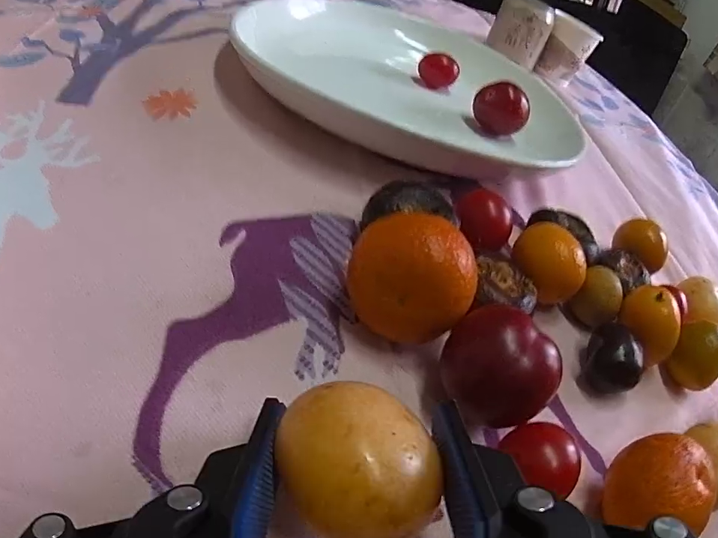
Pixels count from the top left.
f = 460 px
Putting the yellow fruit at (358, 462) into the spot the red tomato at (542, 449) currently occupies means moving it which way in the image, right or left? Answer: right
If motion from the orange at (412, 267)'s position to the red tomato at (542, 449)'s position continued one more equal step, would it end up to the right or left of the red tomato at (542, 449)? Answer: right
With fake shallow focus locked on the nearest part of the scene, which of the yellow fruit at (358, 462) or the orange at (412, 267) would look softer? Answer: the orange
